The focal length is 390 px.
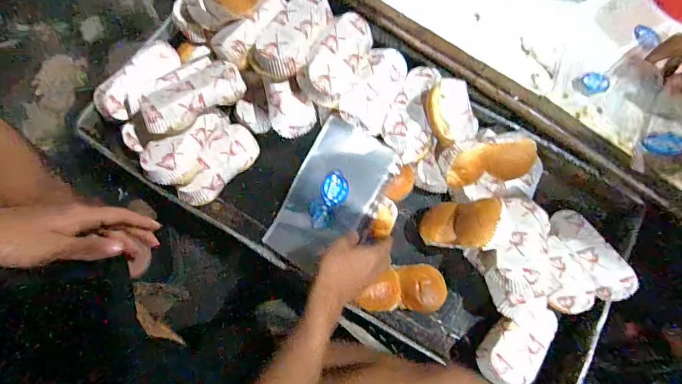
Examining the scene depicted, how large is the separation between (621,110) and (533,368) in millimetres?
383

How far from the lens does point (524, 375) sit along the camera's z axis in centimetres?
50.5

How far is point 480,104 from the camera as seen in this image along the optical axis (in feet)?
1.97

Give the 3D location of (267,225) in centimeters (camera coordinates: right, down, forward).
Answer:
(-11.3, 5.1, 60.0)

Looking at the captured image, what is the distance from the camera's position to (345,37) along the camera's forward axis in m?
0.55

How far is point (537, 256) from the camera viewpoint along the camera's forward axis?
50.5cm

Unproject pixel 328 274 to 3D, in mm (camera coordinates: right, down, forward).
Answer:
(-13, 90, 427)

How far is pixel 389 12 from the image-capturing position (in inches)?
23.06

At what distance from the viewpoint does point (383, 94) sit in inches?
22.37

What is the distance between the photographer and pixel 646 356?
704 mm

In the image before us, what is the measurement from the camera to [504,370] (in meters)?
0.50

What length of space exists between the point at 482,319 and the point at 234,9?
0.59 meters

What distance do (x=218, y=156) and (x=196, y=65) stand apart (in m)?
0.14

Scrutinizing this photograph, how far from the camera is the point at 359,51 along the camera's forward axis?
1.836ft

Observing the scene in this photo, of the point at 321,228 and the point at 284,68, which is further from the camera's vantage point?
the point at 321,228

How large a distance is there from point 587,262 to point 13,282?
0.68 metres

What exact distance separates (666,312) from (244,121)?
820 mm

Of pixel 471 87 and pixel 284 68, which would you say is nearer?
pixel 284 68

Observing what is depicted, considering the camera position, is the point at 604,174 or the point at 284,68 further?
the point at 604,174

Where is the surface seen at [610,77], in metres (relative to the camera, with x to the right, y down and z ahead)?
(0.394, -0.168, 0.571)

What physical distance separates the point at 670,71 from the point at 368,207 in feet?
1.53
